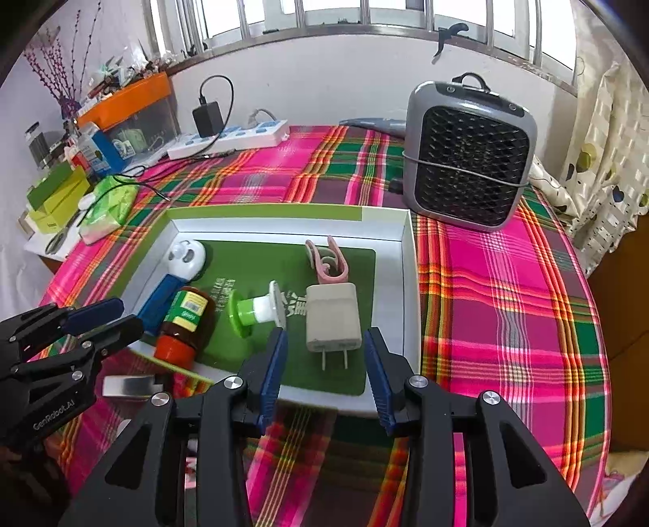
Query: From this vantage point, how far off is the spot at (368, 65)?
1: 39.1cm 2: 20.5cm
Result: 1
Query: Are the camera and the spot at (365, 478) separated by more than 4cm?
1: No 2: Yes
Result: 2
Query: For the log: distance between the spot at (453, 354) and the spot at (365, 478)?
1: 22.2cm 2: 9.7cm 3: 14.7cm 4: 6.4cm
Result: 2
Query: Need to know how much deeper the spot at (453, 354) is than the spot at (272, 364).
1: 2.1cm 2: 8.4cm 3: 5.3cm 4: 3.4cm
Result: 3
Query: Distance from camera to the spot at (500, 114): does it exceed 5cm?
1: No 2: Yes
Result: 2
Query: I'm trying to figure out if the spot at (336, 103) or the spot at (220, 362) is closer to the camera. Which?
1: the spot at (220, 362) 2: the spot at (336, 103)
Result: 1
Query: The spot at (220, 362) and the spot at (336, 103): distance?
1: 26.2cm 2: 56.1cm 3: 257.4cm 4: 120.2cm
Result: 2
